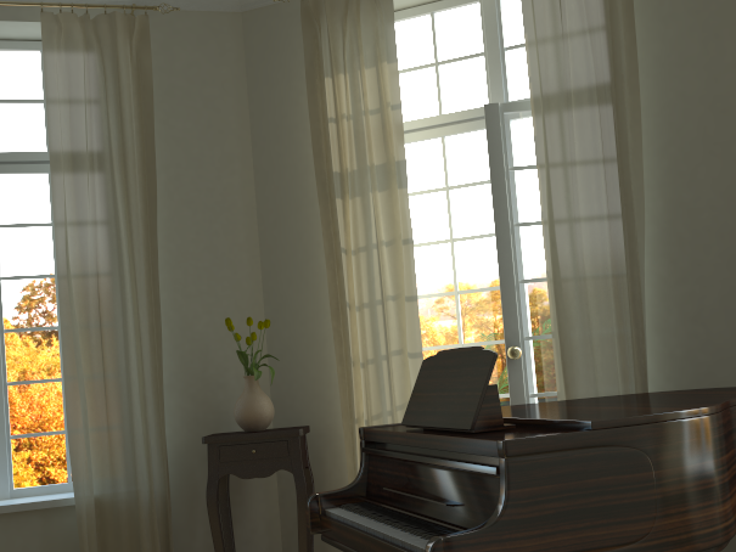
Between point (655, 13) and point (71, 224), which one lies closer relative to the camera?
point (655, 13)

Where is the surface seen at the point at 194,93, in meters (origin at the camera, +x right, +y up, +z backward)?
(-0.97, 1.02, -6.14)

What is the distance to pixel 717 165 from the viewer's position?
16.2ft

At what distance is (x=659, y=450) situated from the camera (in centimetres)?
316

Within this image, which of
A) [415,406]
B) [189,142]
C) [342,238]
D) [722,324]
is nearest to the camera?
[415,406]

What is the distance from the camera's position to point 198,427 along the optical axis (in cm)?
595

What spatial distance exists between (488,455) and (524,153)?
2.66 m

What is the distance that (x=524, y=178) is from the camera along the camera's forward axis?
549cm

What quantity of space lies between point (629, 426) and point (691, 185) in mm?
2189

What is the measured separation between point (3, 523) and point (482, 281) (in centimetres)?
279

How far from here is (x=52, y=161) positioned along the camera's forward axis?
225 inches

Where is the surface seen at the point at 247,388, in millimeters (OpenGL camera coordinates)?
(-630, -592, -5701)

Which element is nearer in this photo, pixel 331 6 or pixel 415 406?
pixel 415 406

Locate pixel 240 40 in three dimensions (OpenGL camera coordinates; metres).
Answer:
(-0.73, 1.34, -6.25)

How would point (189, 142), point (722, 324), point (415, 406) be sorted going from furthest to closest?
point (189, 142) → point (722, 324) → point (415, 406)

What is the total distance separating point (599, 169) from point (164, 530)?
9.54ft

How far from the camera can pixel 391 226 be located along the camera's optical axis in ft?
18.3

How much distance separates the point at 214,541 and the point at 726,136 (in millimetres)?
3214

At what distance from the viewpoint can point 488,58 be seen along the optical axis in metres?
5.83

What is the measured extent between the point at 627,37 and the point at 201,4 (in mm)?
2486

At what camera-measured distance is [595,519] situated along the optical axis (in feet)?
10.1

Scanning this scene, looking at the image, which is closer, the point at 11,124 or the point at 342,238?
the point at 342,238

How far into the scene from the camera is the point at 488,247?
5.82 m
